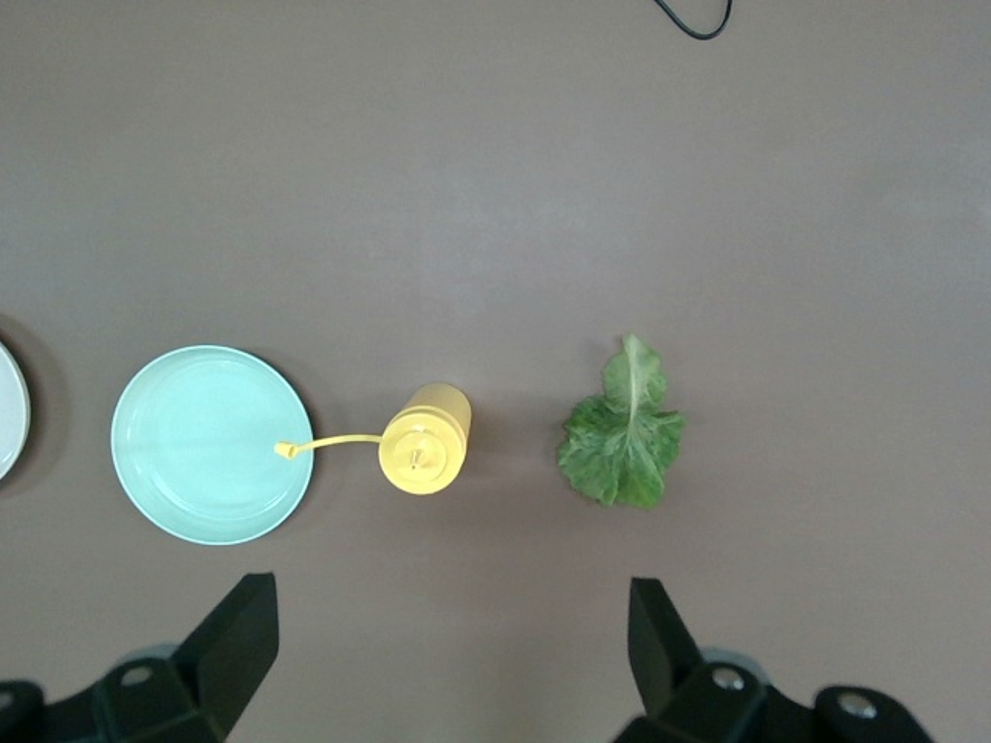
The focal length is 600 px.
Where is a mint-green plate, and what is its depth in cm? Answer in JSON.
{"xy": [202, 417], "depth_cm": 59.3}
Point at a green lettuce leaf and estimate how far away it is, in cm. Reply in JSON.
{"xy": [621, 445], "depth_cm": 58.6}
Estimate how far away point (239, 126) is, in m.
0.569
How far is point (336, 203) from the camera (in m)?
0.576
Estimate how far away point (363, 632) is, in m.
0.626
